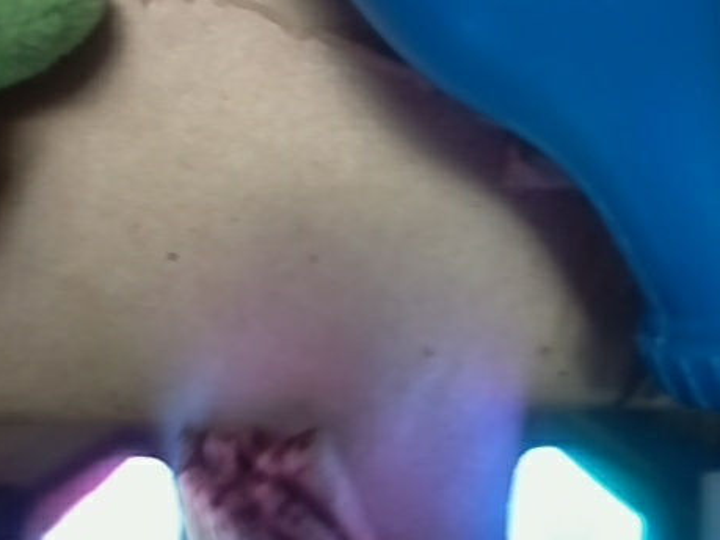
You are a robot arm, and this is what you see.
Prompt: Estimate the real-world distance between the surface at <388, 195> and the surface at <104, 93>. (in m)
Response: about 0.04 metres

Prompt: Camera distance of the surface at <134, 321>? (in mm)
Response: about 69 millimetres

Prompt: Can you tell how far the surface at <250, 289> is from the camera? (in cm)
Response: about 7 centimetres

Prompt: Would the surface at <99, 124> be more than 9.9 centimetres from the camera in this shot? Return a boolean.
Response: false

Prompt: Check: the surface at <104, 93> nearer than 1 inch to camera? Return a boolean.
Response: false

